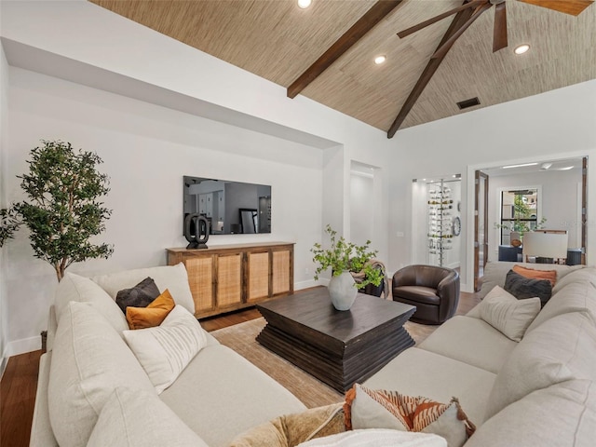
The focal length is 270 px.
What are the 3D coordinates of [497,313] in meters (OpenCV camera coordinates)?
(1.56, 0.70, 2.13)

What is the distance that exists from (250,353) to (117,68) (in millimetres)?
3155

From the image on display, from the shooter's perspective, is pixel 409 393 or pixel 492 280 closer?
pixel 409 393

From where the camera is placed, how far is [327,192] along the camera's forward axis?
5.49m

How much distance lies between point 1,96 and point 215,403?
3020mm

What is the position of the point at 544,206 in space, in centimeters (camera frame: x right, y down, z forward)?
(633, -44, 701)

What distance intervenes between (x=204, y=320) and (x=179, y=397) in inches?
96.3

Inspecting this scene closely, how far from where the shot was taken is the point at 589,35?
3523mm

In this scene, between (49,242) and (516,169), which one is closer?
(49,242)

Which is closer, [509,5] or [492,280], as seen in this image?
[492,280]

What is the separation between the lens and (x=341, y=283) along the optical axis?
2539 millimetres

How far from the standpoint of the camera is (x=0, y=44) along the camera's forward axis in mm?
2311

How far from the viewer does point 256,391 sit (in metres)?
1.35

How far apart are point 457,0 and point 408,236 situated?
406 centimetres

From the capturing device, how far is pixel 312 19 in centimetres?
324

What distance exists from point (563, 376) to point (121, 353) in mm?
1396

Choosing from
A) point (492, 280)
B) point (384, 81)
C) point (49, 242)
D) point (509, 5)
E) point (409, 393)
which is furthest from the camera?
point (384, 81)

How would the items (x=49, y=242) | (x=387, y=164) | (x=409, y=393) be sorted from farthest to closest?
(x=387, y=164), (x=49, y=242), (x=409, y=393)

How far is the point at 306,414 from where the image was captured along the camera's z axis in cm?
84

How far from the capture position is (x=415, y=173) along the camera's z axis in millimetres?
5879

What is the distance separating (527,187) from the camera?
731cm

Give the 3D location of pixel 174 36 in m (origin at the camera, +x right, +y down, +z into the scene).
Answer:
(-1.41, -2.14, 3.12)

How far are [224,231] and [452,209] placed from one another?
5.61 metres
